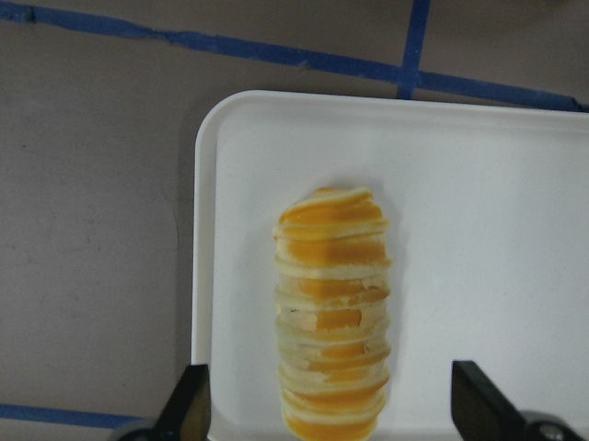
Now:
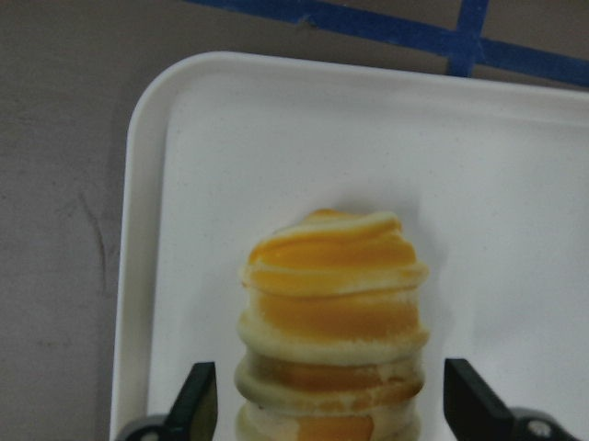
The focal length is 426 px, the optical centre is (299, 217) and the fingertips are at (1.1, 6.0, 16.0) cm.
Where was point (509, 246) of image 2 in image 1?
[442, 205]
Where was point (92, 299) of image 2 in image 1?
[171, 254]
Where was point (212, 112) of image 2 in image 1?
[246, 128]
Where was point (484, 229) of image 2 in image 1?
[425, 194]
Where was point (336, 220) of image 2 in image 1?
[332, 194]
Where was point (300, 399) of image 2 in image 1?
[317, 301]
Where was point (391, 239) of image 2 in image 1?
[366, 204]
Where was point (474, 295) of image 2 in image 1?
[420, 237]
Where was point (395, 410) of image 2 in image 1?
[373, 306]
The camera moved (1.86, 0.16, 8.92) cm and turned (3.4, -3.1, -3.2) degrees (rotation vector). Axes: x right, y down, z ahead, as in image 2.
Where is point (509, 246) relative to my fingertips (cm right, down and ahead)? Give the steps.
Same point in image 1: (442, 205)
Lens distortion: small
With the camera's turn undone = (442, 205) rotated by (-3.4, 3.1, 3.2) degrees = (468, 239)
Parallax in x = 468 - 509 = -41 px
Pixels from centre = 468 - 299 = 169 px
Depth = (focal length × move right - pixels from centre × move ahead) / parallax = (426 × 1.86 - 169 × 8.92) / (-41) = (792.36 - 1507.48) / (-41) = -715.12 / (-41) = 17.4 cm
Right of the camera = (x - centre x) × depth / focal length = (509 - 299) × 17.4 / 426 = 8.6 cm
Down from the camera = (y - centre y) × depth / focal length = (246 - 217) × 17.4 / 426 = 1.2 cm
Offset = (right, down, depth) - fingertips = (8.6, 1.2, 17.4) - (1.1, 6.0, 16.0) = (7.5, -4.8, 1.4) cm
Between the fingers? no
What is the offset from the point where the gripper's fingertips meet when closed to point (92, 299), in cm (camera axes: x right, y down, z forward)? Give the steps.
Same point in image 1: (171, 254)
Lens distortion: small
With the camera's turn undone = (171, 254) rotated by (-3.4, 3.1, 3.2) degrees = (192, 272)
Parallax in x = 192 - 92 = 100 px
Pixels from centre = 192 - 299 = -107 px
Depth = (focal length × move right - pixels from centre × move ahead) / parallax = (426 × 1.86 - (-107) × 8.92) / 100 = (792.36 - (-954.44)) / 100 = 1746.8 / 100 = 17.5 cm
Right of the camera = (x - centre x) × depth / focal length = (92 - 299) × 17.5 / 426 = -8.5 cm
Down from the camera = (y - centre y) × depth / focal length = (299 - 217) × 17.5 / 426 = 3.4 cm
Offset = (right, down, depth) - fingertips = (-8.5, 3.4, 17.5) - (1.1, 6.0, 16.0) = (-9.6, -2.6, 1.5) cm
Between the fingers? no
